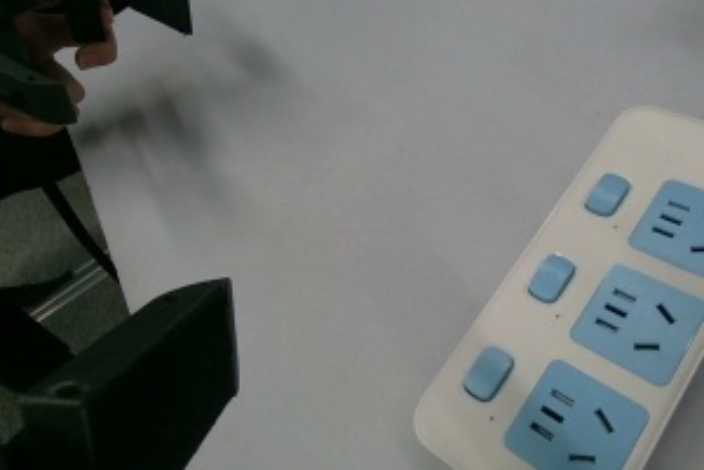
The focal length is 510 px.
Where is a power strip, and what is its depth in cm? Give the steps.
Position in the image: (545, 407)
Opposite edges: (512, 271), (696, 370)
Size in pixels = √((696 - 512)² + (370 - 271)²) = 209 px
Actual size ≈ 6.9 cm
Depth = focal length · actual size / size in pixels = 510 · 6.9 / 209 = 16.8 cm
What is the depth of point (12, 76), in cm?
22.5
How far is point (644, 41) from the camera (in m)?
0.273
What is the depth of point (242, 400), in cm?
23.3
